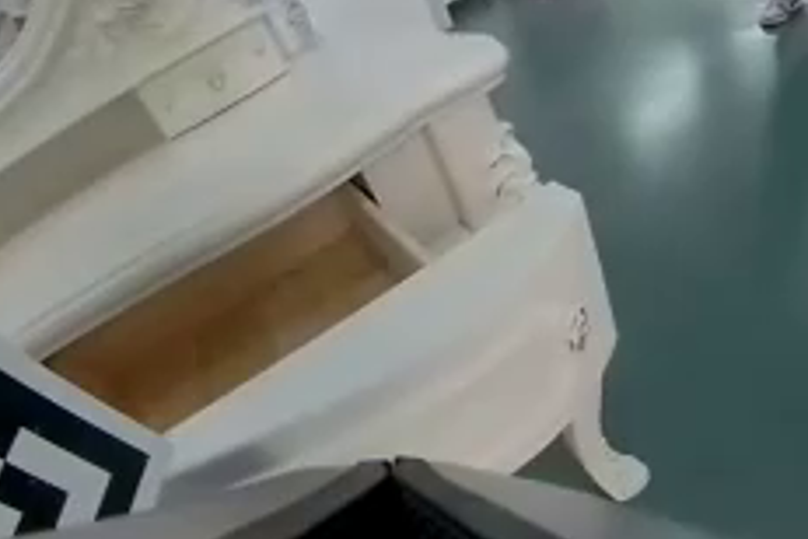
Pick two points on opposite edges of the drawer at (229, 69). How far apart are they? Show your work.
Physical size ≈ 16.4 cm
Edge pixels: (153, 114), (274, 44)
Size in pixels = sqrt((274 - 153)^2 + (114 - 44)^2) = 140 px
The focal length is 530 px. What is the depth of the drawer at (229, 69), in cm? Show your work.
Depth = focal length * physical size / size in pixels = 530 * 16.4 / 140 = 62.1 cm
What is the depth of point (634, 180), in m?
1.46
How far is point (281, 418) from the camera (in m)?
0.22
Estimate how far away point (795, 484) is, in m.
0.64
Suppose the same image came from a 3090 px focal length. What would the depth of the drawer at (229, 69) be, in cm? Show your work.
Depth = focal length * physical size / size in pixels = 3090 * 16.4 / 140 = 362.0 cm
